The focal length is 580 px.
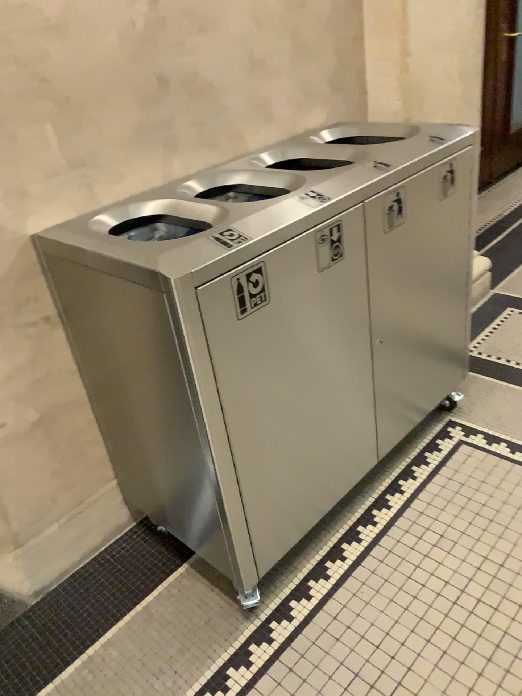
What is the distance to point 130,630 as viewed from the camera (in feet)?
5.15

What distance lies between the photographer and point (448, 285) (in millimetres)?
1860

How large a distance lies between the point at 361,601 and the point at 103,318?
1007 millimetres

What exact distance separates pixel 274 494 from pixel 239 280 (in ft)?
1.96

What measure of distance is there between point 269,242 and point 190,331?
26cm

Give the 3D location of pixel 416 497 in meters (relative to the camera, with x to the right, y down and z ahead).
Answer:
(0.49, 0.48, 1.85)

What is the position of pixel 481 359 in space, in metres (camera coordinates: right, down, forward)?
(0.92, 0.05, 2.44)

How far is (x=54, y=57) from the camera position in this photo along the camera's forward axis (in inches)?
53.7

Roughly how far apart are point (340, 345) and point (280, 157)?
0.67m

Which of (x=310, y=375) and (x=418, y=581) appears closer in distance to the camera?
(x=310, y=375)

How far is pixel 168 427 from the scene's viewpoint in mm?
1362

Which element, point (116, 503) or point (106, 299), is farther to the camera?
point (116, 503)

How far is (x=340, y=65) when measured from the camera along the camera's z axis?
2.10 m

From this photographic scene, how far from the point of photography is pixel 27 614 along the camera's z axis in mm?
1677

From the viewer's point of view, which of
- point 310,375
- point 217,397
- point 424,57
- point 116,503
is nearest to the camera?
point 217,397

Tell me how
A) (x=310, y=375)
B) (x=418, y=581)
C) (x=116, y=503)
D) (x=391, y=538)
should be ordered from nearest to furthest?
1. (x=310, y=375)
2. (x=418, y=581)
3. (x=391, y=538)
4. (x=116, y=503)

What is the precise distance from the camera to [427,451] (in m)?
2.01

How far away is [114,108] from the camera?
150 cm

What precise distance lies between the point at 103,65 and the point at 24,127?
270mm

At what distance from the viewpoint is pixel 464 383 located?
7.33 feet

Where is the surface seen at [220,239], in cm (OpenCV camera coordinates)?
(-8, -22, 117)

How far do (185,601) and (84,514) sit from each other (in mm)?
413
